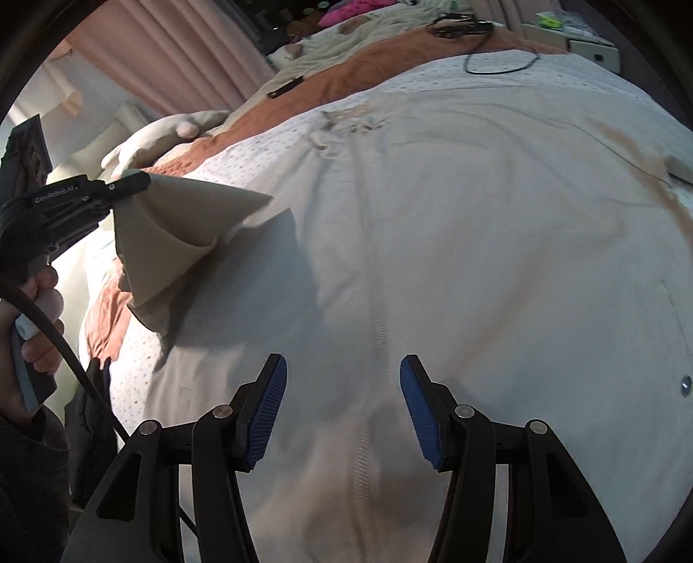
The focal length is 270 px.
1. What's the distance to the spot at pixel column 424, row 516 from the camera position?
Somewhere near 12.1 centimetres.
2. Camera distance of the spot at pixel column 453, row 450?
About 6.2 centimetres.
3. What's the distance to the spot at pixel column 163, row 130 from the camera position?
The spot at pixel column 163, row 130 sits about 79.2 centimetres away.
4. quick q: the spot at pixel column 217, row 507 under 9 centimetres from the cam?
Yes
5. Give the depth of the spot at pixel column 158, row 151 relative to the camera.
80.5 centimetres or so.
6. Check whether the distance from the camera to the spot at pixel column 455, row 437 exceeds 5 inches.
No
